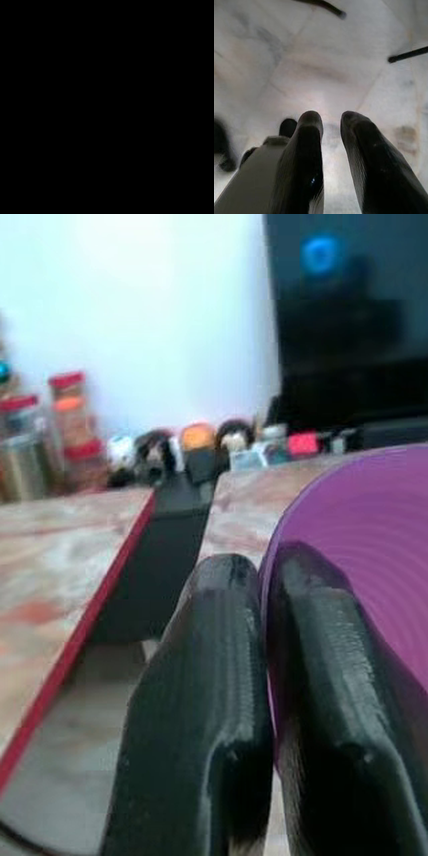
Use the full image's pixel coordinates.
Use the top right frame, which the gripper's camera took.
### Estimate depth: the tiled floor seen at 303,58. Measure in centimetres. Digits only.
65.1

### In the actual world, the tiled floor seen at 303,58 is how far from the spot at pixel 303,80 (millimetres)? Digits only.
81

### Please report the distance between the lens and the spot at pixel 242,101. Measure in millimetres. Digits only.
624

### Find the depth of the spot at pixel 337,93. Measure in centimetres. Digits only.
66.7

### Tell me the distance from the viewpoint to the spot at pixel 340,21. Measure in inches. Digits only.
26.2

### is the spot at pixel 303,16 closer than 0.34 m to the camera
no

